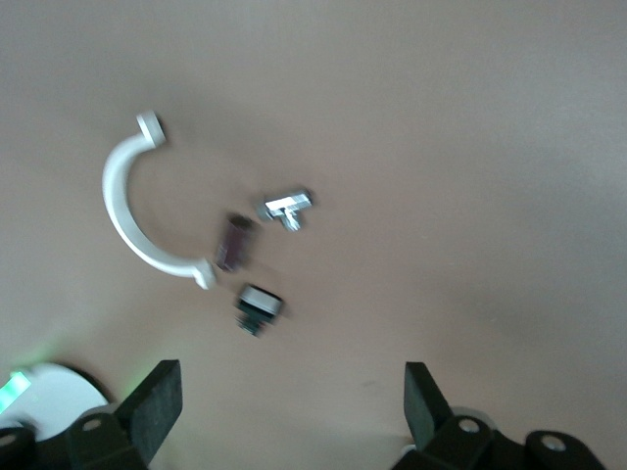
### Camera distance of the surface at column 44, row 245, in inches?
19.9 inches.

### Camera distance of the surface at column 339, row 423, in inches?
21.0 inches.

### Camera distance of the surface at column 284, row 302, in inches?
18.3 inches.

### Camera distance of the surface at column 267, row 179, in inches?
15.9 inches.

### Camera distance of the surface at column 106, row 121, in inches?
16.3 inches.

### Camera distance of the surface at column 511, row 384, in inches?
17.8 inches.

